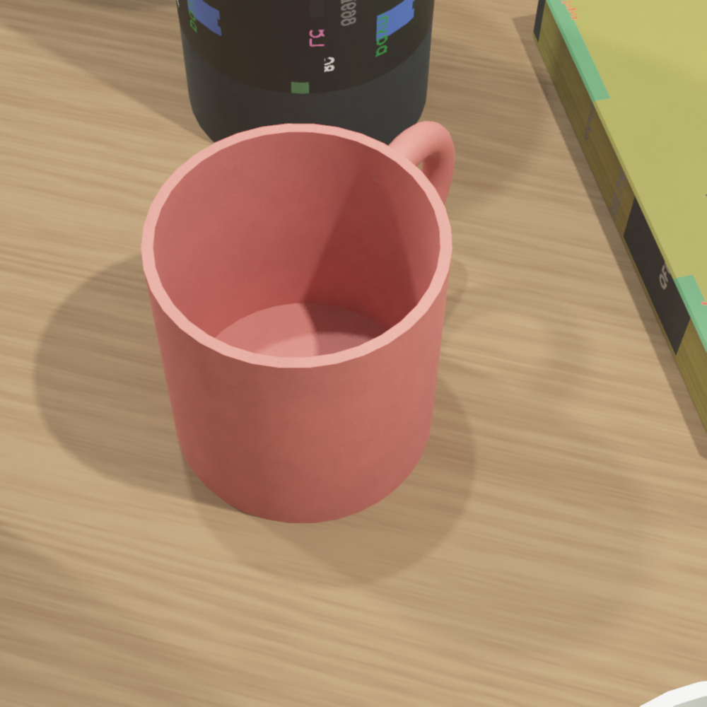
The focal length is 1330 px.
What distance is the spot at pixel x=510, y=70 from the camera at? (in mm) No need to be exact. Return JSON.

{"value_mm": 495}

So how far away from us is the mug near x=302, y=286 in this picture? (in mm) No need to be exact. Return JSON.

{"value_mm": 423}

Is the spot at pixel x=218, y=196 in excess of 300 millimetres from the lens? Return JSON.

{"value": true}

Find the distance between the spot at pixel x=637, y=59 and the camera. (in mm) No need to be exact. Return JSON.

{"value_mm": 464}

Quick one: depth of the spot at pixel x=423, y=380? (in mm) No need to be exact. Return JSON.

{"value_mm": 361}

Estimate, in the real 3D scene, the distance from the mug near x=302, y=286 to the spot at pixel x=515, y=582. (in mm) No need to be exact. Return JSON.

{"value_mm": 115}

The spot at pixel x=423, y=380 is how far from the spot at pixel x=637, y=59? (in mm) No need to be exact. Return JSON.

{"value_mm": 170}

